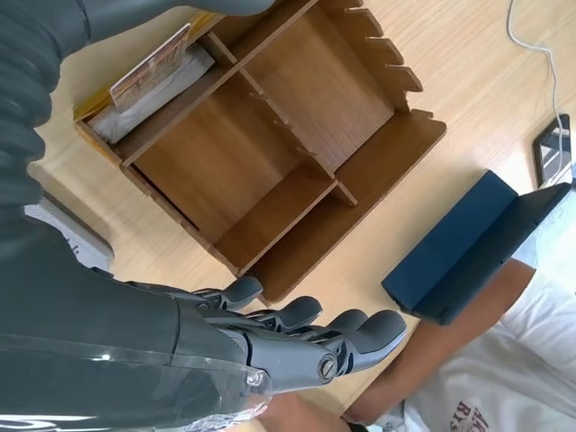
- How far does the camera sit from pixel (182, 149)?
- 30cm.
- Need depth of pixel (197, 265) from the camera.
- 40cm.
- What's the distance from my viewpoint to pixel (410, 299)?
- 54cm.
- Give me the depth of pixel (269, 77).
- 31cm.
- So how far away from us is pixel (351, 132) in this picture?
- 34cm.
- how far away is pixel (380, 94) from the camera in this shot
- 34cm.
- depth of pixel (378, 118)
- 35cm.
